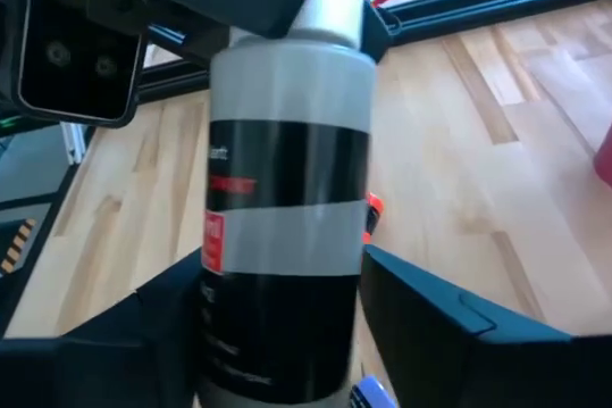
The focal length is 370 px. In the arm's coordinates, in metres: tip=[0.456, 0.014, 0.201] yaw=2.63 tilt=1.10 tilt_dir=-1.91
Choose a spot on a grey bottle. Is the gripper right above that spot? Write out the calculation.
Grey bottle: pixel (288, 204)
Going straight down, the gripper lands at: (294, 263)
Gap right in the picture ≈ 0.008 m
Gap up in the picture ≈ -0.012 m (measured parallel to the ground, though from here the point appears above the landing spot)
Picture right, in the arm's axes = (cos(yaw), sin(yaw)) = (cos(2.63), sin(2.63)) = (-0.872, 0.490)
Picture up, in the arm's axes = (-sin(yaw), cos(yaw)) = (-0.490, -0.872)
Move = gap right × picture right + gap up × picture up = 0.008 × (-0.872, 0.490) + (-0.012) × (-0.490, -0.872) = (-0.001, 0.014) m
Target = tip + move = (0.456, 0.014) + (-0.001, 0.014) = (0.455, 0.028) m
Distance to move = √((-0.001)² + 0.014²) = 0.014 m
Lined up (within 0.02 m)? 0.014 < 0.02, so yes
